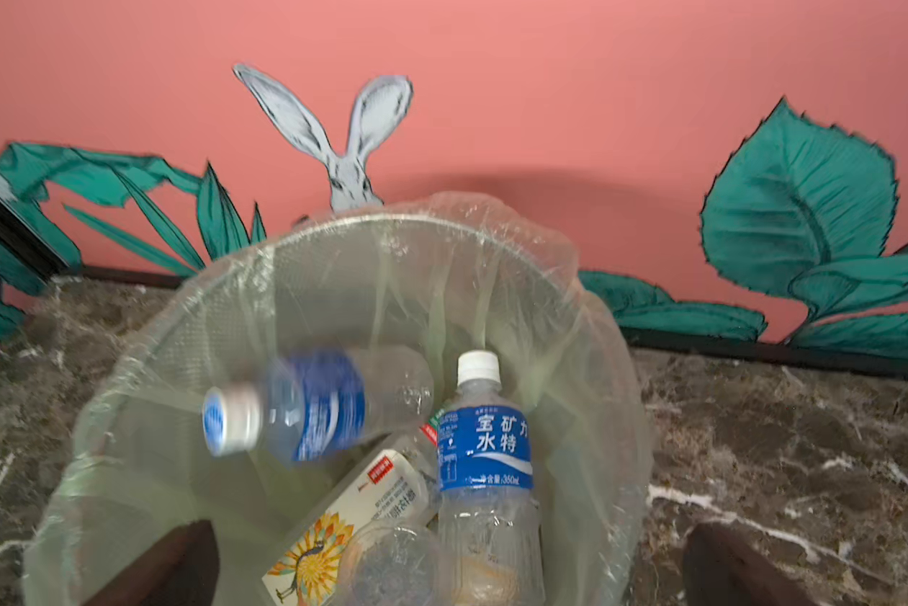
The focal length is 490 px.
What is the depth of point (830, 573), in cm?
40.7
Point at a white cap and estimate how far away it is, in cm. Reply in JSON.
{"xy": [232, 408], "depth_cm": 29.5}
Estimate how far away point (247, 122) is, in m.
0.484
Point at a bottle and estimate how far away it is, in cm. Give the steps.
Location: (329, 398)
Edge pixels: (203, 427), (432, 381)
Size in the image = √((432 − 203)² + (427 − 381)²) = 234 px
Real size ≈ 17.0 cm
Distance from the camera = focal length × real size ÷ size in the image = 490 × 17.0 ÷ 234 = 35.6 cm
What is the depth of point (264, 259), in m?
0.299
